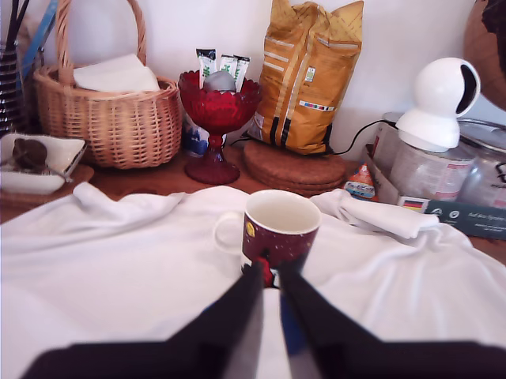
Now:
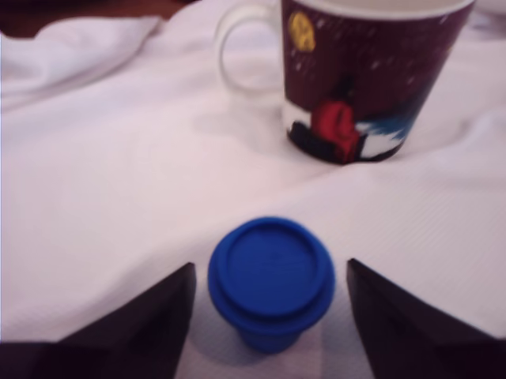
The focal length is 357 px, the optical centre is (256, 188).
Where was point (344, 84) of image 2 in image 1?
[265, 252]
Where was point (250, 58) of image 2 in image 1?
[229, 224]
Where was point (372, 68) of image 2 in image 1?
[276, 247]
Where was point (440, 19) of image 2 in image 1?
[300, 235]
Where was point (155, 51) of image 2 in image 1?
[180, 212]
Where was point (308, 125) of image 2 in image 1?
[250, 266]
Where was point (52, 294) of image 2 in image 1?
[125, 325]
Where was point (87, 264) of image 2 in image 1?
[140, 315]
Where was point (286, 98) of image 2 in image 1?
[242, 252]
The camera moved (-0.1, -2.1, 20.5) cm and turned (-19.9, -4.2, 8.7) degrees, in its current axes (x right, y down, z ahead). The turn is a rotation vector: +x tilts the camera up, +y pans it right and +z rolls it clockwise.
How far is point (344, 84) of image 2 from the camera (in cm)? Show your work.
Same point in image 1: (265, 252)
Lens distortion: small
Without the rotation = (265, 252) rotated by (19.9, 4.2, -8.7) degrees = (292, 123)
Shift in x = 292 − 344 = -52 px
Pixels from centre = 292 − 256 = 36 px
Depth = (focal length × move right − pixels from centre × move ahead) ÷ shift = (357 × (-0.1) − 36 × 20.5) ÷ (-52) = (-35.7 − 738) ÷ (-52) = -773.7 ÷ (-52) = 14.9 cm
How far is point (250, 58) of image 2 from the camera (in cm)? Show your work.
Same point in image 1: (229, 224)
Lens distortion: small
Without the rotation = (229, 224) rotated by (19.9, 4.2, -8.7) degrees = (251, 100)
Shift in y = 100 − 58 = 42 px
Pixels from centre = 100 − 188 = -88 px
Depth = (focal length × move down − pixels from centre × move ahead) ÷ shift = (357 × (-2.1) − (-88) × 20.5) ÷ 42 = (-749.7 − (-1804)) ÷ 42 = 1054.3 ÷ 42 = 25.1 cm
